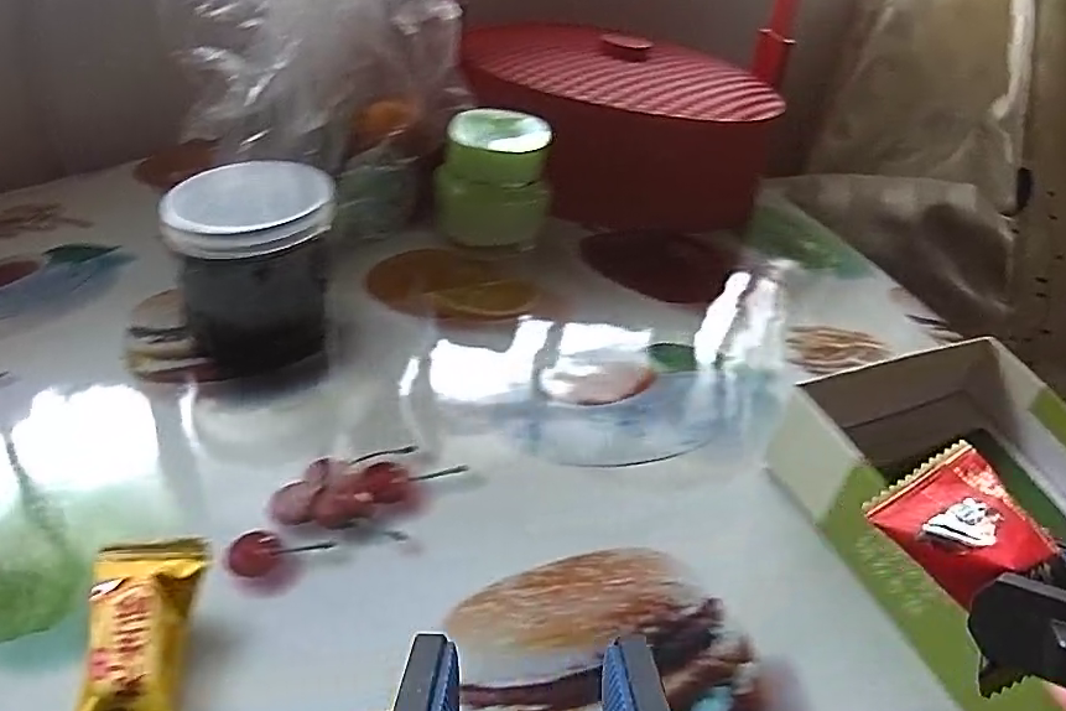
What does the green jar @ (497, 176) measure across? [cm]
5.5 cm
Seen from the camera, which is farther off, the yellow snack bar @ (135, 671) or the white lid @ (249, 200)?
The white lid
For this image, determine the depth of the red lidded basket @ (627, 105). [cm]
37.0 cm
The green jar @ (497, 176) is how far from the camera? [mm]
344 mm
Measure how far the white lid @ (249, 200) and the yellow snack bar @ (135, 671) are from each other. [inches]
7.4 in
